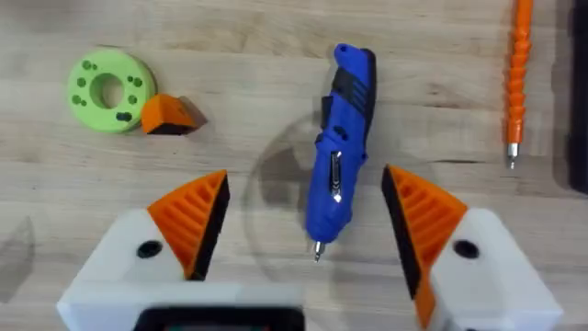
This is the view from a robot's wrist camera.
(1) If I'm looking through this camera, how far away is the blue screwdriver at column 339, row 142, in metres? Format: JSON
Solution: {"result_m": 0.337}
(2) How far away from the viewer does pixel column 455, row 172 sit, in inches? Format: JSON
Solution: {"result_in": 15.0}
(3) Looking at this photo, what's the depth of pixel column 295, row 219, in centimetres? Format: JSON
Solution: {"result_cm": 38.5}
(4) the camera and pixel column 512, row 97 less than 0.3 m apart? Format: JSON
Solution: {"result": false}
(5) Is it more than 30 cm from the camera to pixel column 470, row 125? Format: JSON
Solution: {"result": true}
